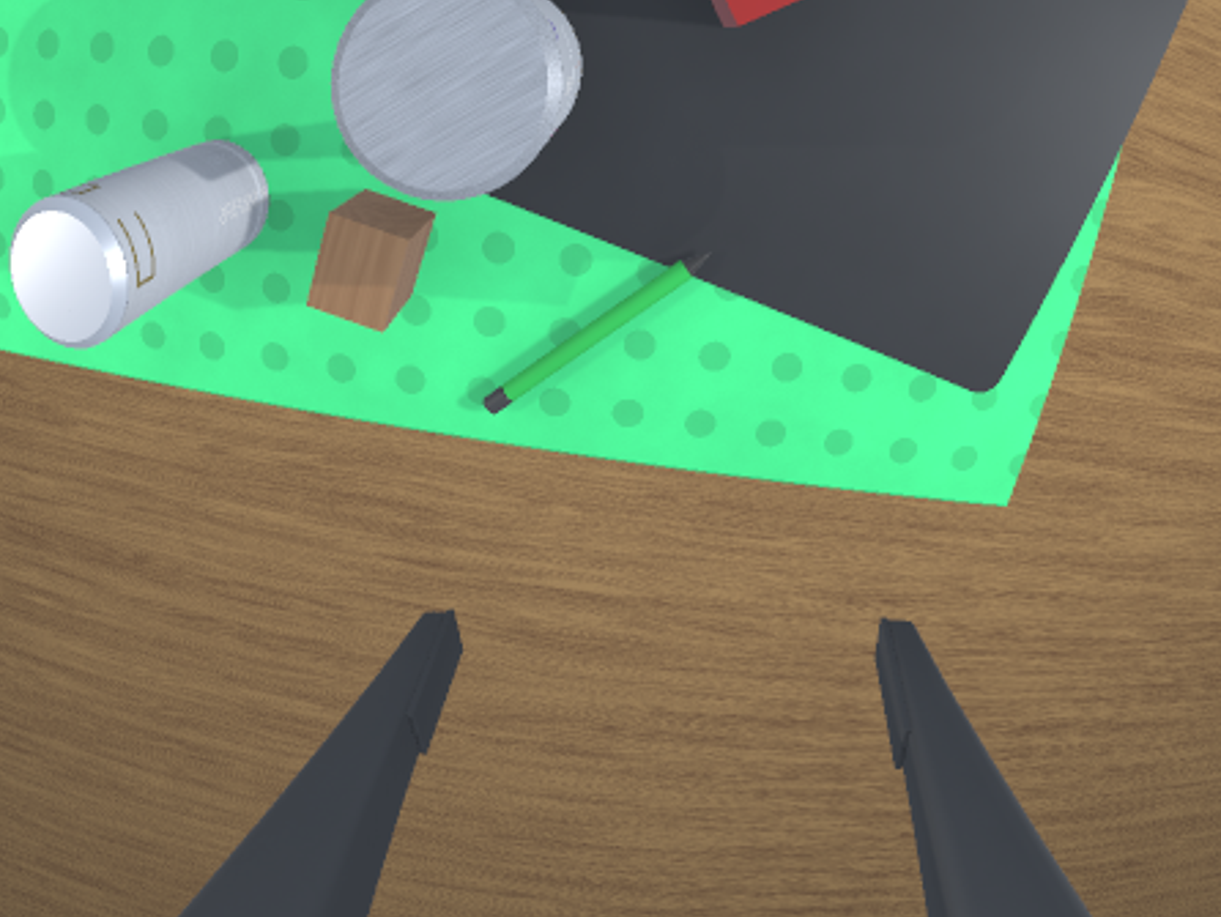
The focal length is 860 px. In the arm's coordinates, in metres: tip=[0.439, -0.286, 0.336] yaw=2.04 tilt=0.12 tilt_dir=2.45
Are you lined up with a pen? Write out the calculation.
Pen: pixel (592, 332)
Where the gripper would land: (640, 233)
Offset right in the image ≈ -0.023 m
Offset up in the image ≈ -0.042 m
Image right, in the arm's axes = (cos(yaw), sin(yaw)) = (cos(2.04), sin(2.04)) = (-0.452, 0.892)
Image up, in the arm's axes = (-sin(yaw), cos(yaw)) = (-0.892, -0.452)
Move = offset right × image right + offset up × image up = -0.023 × (-0.452, 0.892) + (-0.042) × (-0.892, -0.452) = (0.048, -0.002) m
New position = tip + move = (0.439, -0.286) + (0.048, -0.002) = (0.487, -0.288) m
Length of the move = √(0.048² + (-0.002)²) = 0.048 m
Lined up (within 0.02 m)? 0.048 ≥ 0.02, so no
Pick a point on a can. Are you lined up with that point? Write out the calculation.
Can: pixel (453, 80)
Where the gripper would land: (640, 233)
Offset right in the image ≈ -0.055 m
Offset up in the image ≈ 0.076 m
Image right, in the arm's axes = (cos(yaw), sin(yaw)) = (cos(2.04), sin(2.04)) = (-0.452, 0.892)
Image up, in the arm's axes = (-sin(yaw), cos(yaw)) = (-0.892, -0.452)
Move = offset right × image right + offset up × image up = -0.055 × (-0.452, 0.892) + 0.076 × (-0.892, -0.452) = (-0.043, -0.083) m
New position = tip + move = (0.439, -0.286) + (-0.043, -0.083) = (0.396, -0.369) m
Length of the move = √((-0.043)² + (-0.083)²) = 0.093 m
Lined up (within 0.02 m)? 0.093 ≥ 0.02, so no
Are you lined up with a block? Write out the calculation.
Block: pixel (370, 258)
Where the gripper would land: (640, 233)
Offset right in the image ≈ -0.107 m
Offset up in the image ≈ 0.007 m (measured in the arm's xy plane; from this camera angle, the point appears below the landing spot)
Image right, in the arm's axes = (cos(yaw), sin(yaw)) = (cos(2.04), sin(2.04)) = (-0.452, 0.892)
Image up, in the arm's axes = (-sin(yaw), cos(yaw)) = (-0.892, -0.452)
Move = offset right × image right + offset up × image up = -0.107 × (-0.452, 0.892) + 0.007 × (-0.892, -0.452) = (0.042, -0.099) m
New position = tip + move = (0.439, -0.286) + (0.042, -0.099) = (0.481, -0.385) m
Length of the move = √(0.042² + (-0.099)²) = 0.108 m
Lined up (within 0.02 m)? 0.108 ≥ 0.02, so no
